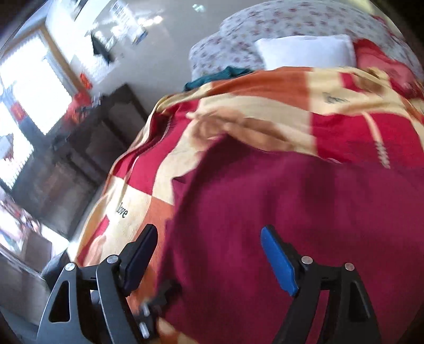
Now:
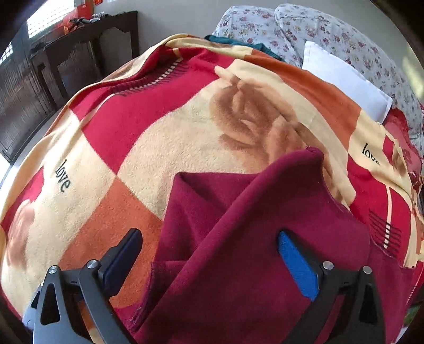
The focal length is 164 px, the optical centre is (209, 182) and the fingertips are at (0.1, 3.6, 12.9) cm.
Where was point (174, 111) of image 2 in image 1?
[171, 152]
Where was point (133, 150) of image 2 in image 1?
[156, 180]
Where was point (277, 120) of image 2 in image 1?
[225, 127]
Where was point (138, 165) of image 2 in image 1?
[161, 185]
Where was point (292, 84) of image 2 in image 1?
[242, 92]
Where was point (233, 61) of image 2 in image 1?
[199, 102]
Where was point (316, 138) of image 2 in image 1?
[262, 120]
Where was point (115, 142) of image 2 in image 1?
[146, 181]
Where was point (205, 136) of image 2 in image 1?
[188, 157]
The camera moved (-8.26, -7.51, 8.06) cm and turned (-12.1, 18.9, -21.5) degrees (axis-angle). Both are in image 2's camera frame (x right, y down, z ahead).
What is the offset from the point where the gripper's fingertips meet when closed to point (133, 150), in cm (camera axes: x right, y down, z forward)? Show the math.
In image 1: (156, 180)
Lens distortion: small
Without the rotation = (156, 180) rotated by (12.1, -18.9, 21.5) degrees = (97, 106)
Parallax in y = 106 - 150 = -44 px
Pixels from centre = 106 - 182 = -76 px
Depth = (focal length · move down - pixels from centre · move ahead) / parallax = (164 · (-7.51) - (-76) · 8.06) / (-44) = (-1231.64 - (-612.56)) / (-44) = -619.08 / (-44) = 14.1 cm
Right of the camera ≈ -7.2 cm
Down from the camera ≈ -3.0 cm
From the fingertips = (right, down, depth) - fingertips = (-7.2, -3.0, 14.1) - (0.1, 3.6, 12.9) = (-7.3, -6.6, 1.2) cm
Between the fingers? no
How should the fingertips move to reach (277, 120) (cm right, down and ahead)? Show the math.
In image 1: (225, 127)
Lens distortion: large, but it mostly cancels out here
Without the rotation = (225, 127) rotated by (12.1, -18.9, 21.5) degrees = (198, 86)
Parallax in x = 198 - 277 = -79 px
Pixels from centre = 198 - 209 = -11 px
Depth = (focal length · move right - pixels from centre · move ahead) / parallax = (164 · (-8.26) - (-11) · 8.06) / (-79) = (-1354.64 - (-88.66)) / (-79) = -1265.98 / (-79) = 16.0 cm
Right of the camera ≈ 7.6 cm
Down from the camera ≈ -6.8 cm
From the fingertips = (right, down, depth) - fingertips = (7.6, -6.8, 16.0) - (0.1, 3.6, 12.9) = (7.5, -10.4, 3.1) cm
Between the fingers? no
